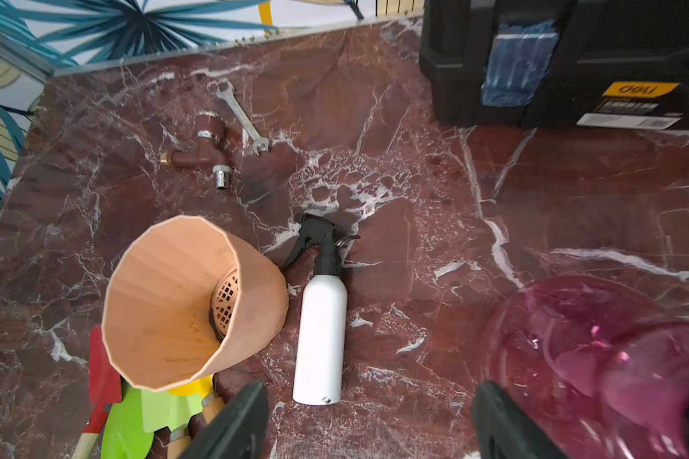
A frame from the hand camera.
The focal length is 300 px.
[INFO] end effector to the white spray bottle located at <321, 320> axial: 17.0 centimetres
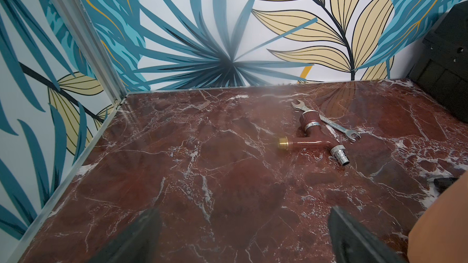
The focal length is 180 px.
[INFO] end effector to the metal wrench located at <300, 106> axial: 30.5 centimetres
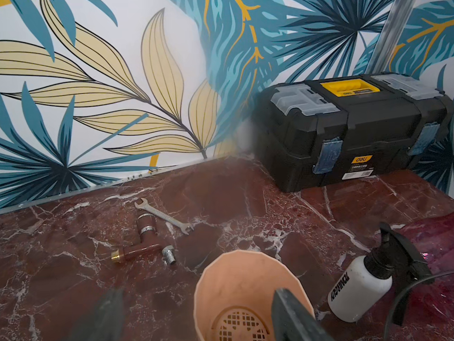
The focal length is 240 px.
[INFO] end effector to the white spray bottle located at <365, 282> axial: 15.4 centimetres
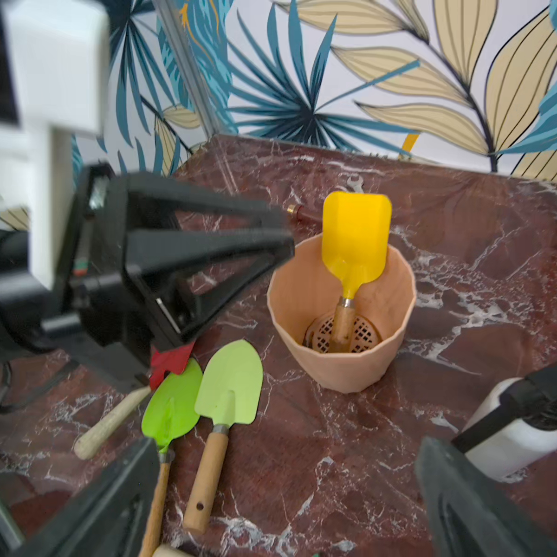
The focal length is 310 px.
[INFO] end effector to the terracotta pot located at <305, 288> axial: 26.6 centimetres
